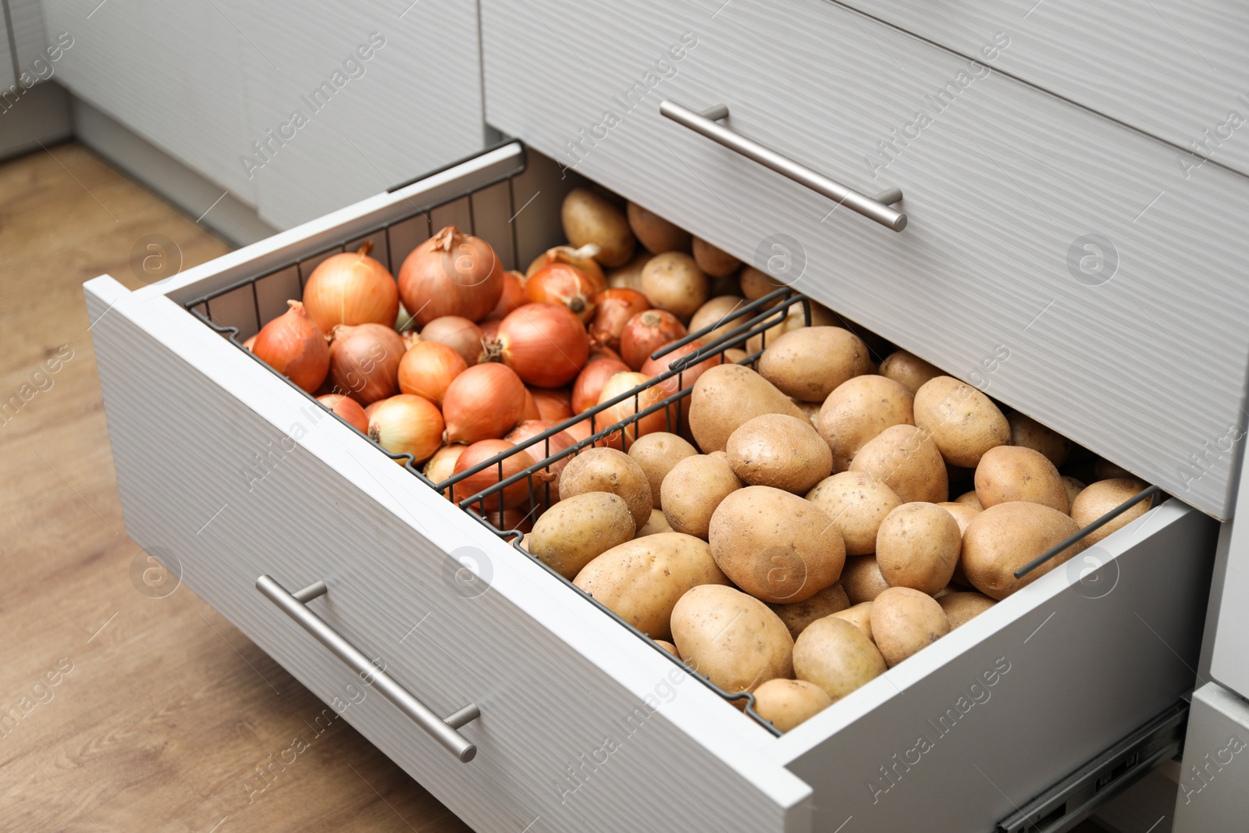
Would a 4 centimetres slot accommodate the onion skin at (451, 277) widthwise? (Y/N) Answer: N.
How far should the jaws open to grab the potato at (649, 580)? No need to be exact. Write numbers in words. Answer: Eight centimetres.
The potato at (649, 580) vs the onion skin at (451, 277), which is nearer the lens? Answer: The potato.
